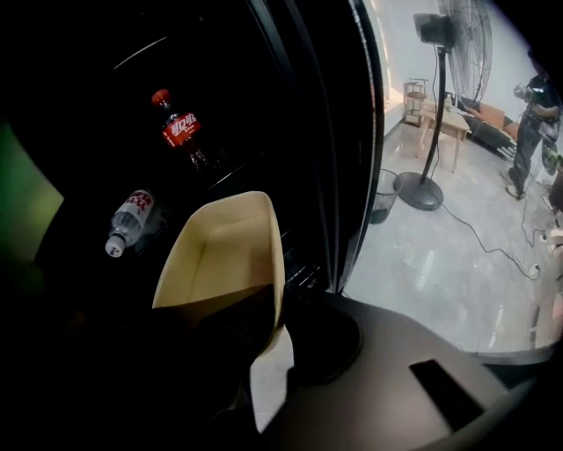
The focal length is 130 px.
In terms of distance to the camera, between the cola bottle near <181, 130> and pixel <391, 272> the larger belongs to pixel <391, 272>.
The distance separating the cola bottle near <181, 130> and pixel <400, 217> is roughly 98.9 cm.
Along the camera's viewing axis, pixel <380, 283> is 50.6 cm out.
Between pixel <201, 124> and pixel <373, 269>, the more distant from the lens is pixel <373, 269>.
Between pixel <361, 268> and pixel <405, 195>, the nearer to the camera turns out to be pixel <361, 268>.
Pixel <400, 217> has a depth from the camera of 63.7 cm.
